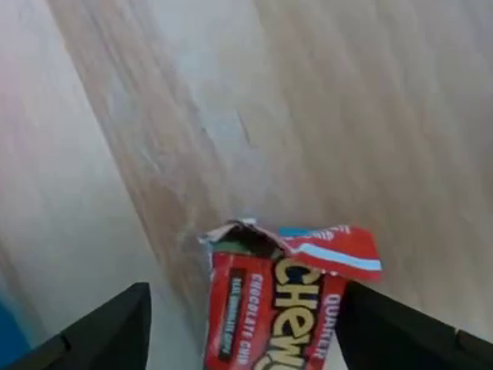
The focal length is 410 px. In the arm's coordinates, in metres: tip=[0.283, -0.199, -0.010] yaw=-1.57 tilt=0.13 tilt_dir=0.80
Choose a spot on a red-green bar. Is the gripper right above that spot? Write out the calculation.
Red-green bar: at (269, 344)
Where the gripper would land: (240, 293)
Gap right in the picture ≈ 0.006 m
Gap up in the picture ≈ 0.000 m
Picture right, in the arm's axes = (cos(yaw), sin(yaw)) = (cos(-1.57), sin(-1.57)) = (0.001, -1.000)
Picture up, in the arm's axes = (-sin(yaw), cos(yaw)) = (1.000, 0.001)
Move = gap right × picture right + gap up × picture up = 0.006 × (0.001, -1.000) + 0.000 × (1.000, 0.001) = (0.000, -0.006) m
Target = tip + move = (0.283, -0.199) + (0.000, -0.006) = (0.283, -0.205) m
Length of the move = √(0.000² + (-0.006)²) = 0.006 m
Lined up (within 0.02 m)? 0.006 < 0.02, so yes
